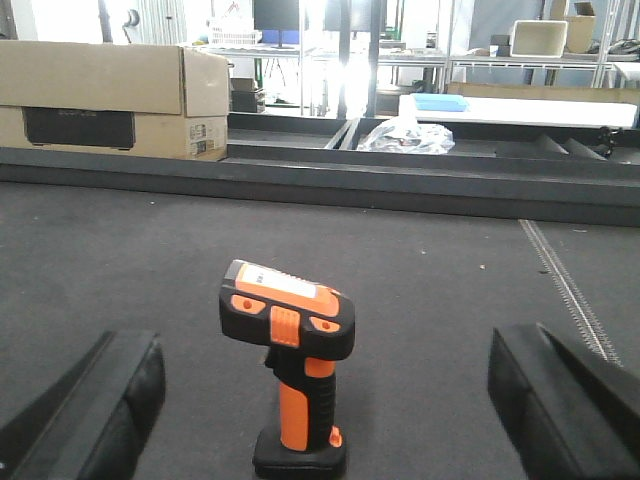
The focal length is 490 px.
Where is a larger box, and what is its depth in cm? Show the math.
Position in the image: (141, 100)
Endpoints: (111, 152), (115, 45)
Size in pixels = sqrt((115 - 111)^2 + (152 - 45)^2) = 107 px
Physical size: about 22.2 cm
Distance = focal length * physical size / size in pixels = 490 * 22.2 / 107 = 101.7 cm
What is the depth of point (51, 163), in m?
1.079
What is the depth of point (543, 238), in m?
0.874
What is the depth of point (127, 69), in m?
1.000
